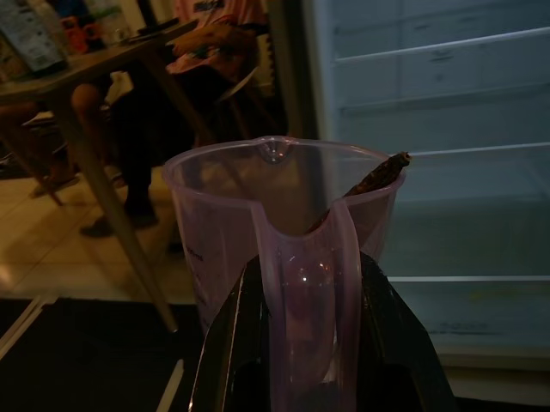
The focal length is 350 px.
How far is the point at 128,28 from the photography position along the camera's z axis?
88.3 cm

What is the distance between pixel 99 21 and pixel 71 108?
0.29 meters

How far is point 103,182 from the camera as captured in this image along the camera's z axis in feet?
2.51

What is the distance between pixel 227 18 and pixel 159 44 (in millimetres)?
506

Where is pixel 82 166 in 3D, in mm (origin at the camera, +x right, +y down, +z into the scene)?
(-412, -76, 739)

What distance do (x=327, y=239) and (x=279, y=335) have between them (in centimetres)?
2.6

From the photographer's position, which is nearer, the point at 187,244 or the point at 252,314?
the point at 252,314

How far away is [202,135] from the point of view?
3.702 ft

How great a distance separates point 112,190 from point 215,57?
0.69 metres

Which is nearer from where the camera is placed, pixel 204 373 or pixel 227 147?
pixel 204 373

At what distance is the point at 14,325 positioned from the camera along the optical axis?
961 mm

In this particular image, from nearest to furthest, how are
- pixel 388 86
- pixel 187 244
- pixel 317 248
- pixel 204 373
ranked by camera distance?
pixel 204 373
pixel 317 248
pixel 187 244
pixel 388 86

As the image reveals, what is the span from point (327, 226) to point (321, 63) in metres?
0.28

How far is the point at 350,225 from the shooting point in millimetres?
86

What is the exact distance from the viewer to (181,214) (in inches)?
4.93

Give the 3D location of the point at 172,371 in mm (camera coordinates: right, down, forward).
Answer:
(-239, 393, 804)

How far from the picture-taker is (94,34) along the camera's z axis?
2.822ft

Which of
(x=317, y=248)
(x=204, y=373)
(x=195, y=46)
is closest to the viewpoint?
(x=204, y=373)

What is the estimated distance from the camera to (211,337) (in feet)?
0.23

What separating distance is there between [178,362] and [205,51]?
3.339 ft

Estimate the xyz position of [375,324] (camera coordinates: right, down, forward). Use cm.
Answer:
(2.0, 2.4, 6.9)

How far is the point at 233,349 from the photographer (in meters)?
0.07
